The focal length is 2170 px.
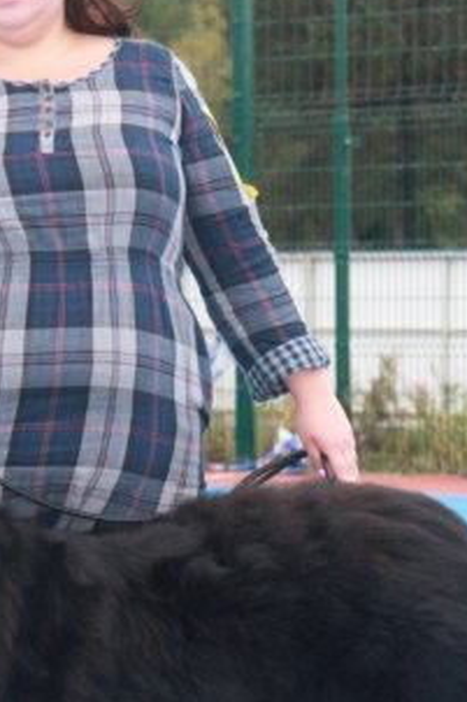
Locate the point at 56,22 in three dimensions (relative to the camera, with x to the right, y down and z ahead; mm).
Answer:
(-296, -550, 3658)

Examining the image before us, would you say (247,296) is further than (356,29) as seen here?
No

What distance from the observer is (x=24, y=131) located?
3532 millimetres

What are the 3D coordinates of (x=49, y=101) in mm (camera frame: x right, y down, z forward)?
(-301, -409, 3572)

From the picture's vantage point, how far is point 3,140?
3.52 meters

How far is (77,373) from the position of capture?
139 inches

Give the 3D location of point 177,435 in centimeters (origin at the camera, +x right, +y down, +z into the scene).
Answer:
(-9, 14, 363)

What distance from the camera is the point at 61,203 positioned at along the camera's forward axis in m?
3.53

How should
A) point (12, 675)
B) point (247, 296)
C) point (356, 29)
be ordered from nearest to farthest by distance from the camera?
1. point (12, 675)
2. point (247, 296)
3. point (356, 29)

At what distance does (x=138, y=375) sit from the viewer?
11.7 feet

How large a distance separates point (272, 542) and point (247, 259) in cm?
67

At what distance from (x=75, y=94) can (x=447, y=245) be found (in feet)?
38.2

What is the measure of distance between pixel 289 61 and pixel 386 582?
11.9 m

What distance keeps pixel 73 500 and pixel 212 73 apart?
23.8 m

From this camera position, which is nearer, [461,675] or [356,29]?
[461,675]

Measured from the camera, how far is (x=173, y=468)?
3620mm

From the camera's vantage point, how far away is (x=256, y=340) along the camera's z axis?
12.4 ft

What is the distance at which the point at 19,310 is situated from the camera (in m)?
3.51

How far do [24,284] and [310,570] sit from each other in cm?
68

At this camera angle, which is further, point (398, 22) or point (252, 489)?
point (398, 22)

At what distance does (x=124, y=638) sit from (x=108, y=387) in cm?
50

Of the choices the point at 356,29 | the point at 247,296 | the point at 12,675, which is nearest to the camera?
the point at 12,675

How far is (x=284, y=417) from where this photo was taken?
1428 cm
